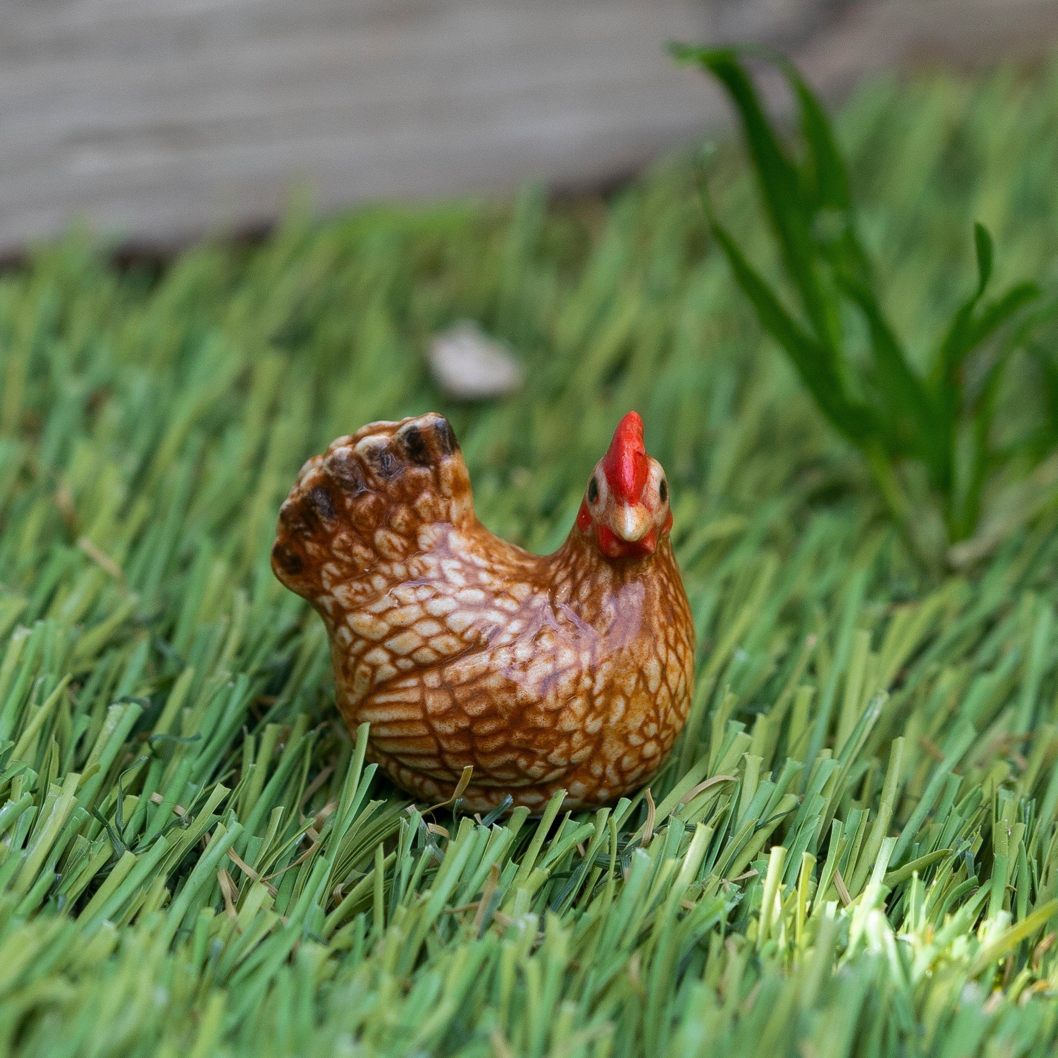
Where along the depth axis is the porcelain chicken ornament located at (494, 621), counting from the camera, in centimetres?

about 15.2 centimetres

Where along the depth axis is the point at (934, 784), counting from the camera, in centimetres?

about 16.4 centimetres

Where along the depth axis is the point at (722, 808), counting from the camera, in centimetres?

about 15.8 centimetres

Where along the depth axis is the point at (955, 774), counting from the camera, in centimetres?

about 16.6 centimetres

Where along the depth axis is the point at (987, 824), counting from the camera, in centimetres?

about 16.3 centimetres

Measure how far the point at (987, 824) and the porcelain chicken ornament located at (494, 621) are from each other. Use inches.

about 2.0 inches

